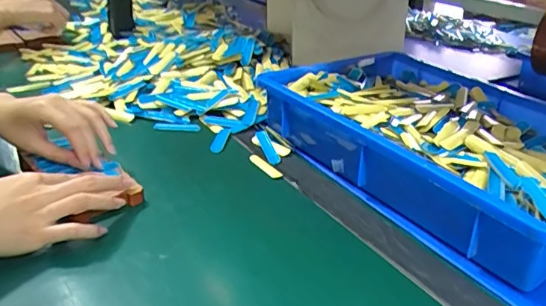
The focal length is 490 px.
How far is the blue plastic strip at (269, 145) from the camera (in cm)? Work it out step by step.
Opposite edges: (258, 130), (276, 164)
Physical size: about 5.0 cm
Size in the image = sqrt((276 - 258)^2 + (164 - 130)^2) = 38 px
Distance from the camera = focal length * physical size / size in the image = 490 * 5.0 / 38 = 64.5 cm
